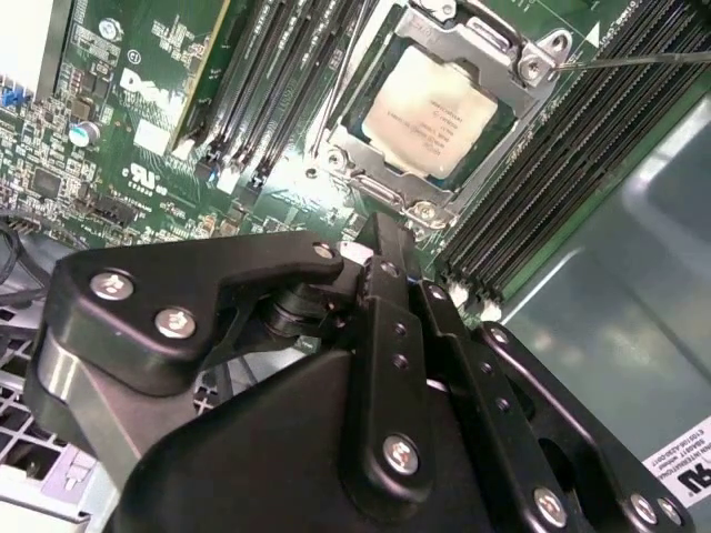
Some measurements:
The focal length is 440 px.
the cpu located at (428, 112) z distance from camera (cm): 17.4
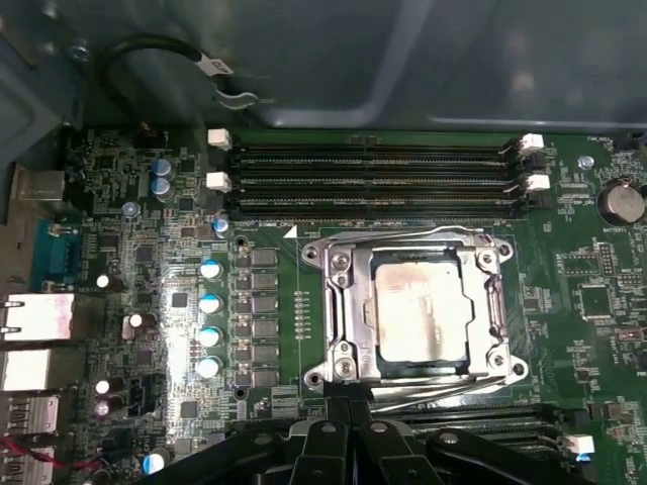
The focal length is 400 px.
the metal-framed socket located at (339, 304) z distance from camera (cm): 18.1
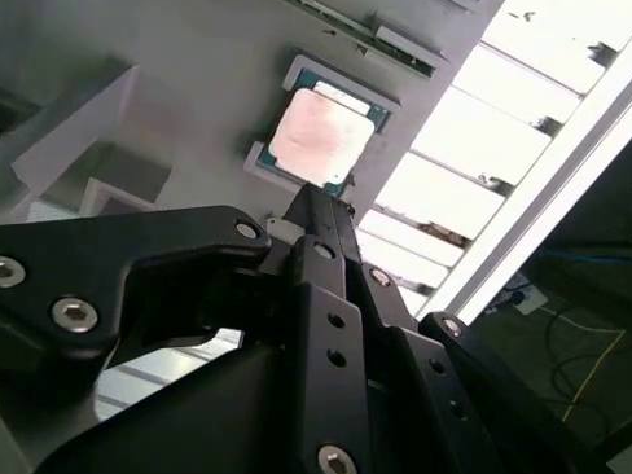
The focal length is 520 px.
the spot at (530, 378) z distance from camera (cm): 151.9
